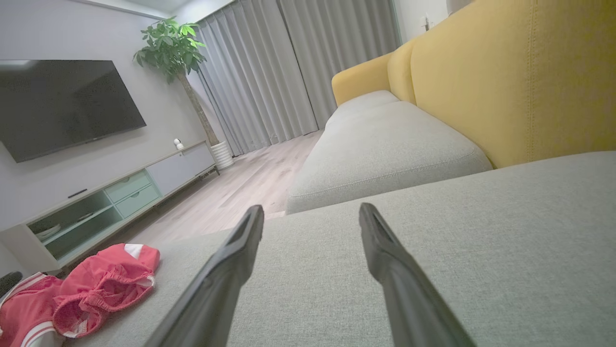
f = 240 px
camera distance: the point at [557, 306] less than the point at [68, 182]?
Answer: yes
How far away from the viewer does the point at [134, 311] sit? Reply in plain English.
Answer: The distance from the camera to the point at [134, 311] is 14.2in.
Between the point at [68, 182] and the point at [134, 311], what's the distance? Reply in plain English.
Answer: A string stretched from the point at [68, 182] to the point at [134, 311] would measure 91.1in.
